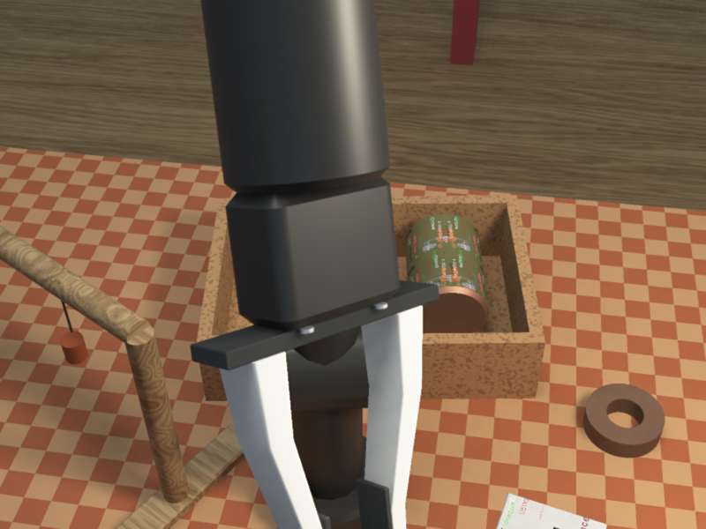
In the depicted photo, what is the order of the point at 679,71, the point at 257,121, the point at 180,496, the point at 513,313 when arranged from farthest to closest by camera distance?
the point at 679,71 → the point at 513,313 → the point at 180,496 → the point at 257,121

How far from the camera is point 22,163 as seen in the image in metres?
1.167

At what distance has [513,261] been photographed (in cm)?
94.6

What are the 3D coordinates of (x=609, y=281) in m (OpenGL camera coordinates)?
(0.261, -0.018, -1.009)

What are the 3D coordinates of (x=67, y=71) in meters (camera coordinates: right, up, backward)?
(-0.780, 0.527, -2.703)

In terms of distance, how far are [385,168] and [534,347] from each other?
56.0 centimetres

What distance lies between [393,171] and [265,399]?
206.9 centimetres

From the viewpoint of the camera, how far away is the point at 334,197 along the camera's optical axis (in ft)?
1.057

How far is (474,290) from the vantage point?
2.962ft

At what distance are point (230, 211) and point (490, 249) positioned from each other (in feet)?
2.396

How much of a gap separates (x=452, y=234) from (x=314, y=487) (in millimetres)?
296

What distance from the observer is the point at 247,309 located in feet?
1.072

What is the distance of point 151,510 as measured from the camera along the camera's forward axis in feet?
2.641

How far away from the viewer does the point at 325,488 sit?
772mm

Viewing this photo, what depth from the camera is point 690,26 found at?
283.7cm

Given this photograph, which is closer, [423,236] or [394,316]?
[394,316]

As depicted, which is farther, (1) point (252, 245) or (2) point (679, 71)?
(2) point (679, 71)
